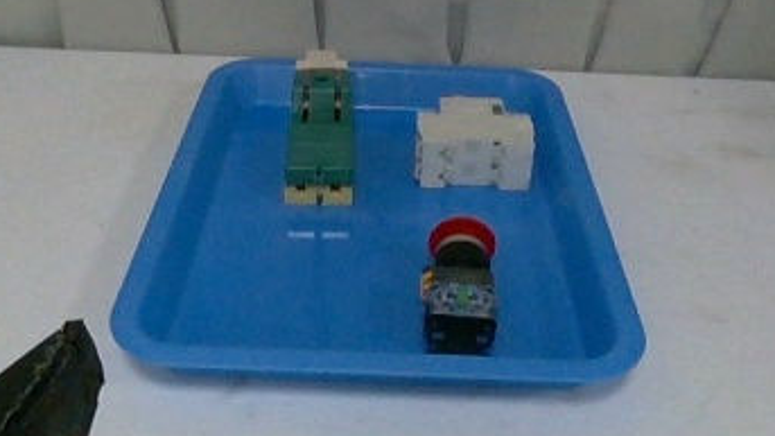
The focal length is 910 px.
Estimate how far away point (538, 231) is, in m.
0.569
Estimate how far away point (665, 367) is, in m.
0.471
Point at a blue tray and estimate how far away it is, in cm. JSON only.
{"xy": [211, 292], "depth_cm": 51.2}
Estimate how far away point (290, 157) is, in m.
0.580
